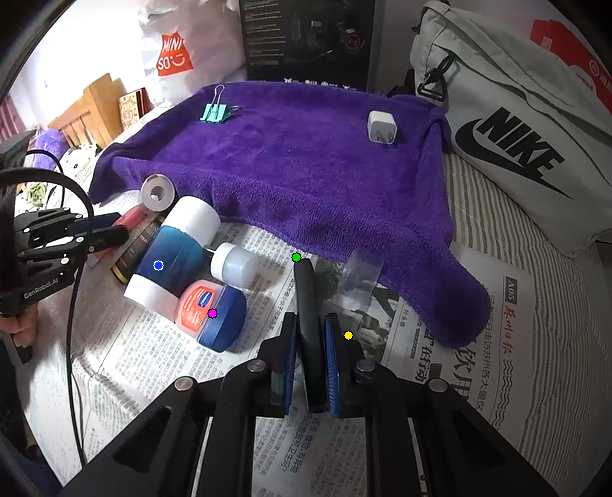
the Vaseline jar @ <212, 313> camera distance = 11 cm
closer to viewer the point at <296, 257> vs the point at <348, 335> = The point at <348, 335>
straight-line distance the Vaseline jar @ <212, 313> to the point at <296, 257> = 6 cm
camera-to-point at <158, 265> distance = 11 cm
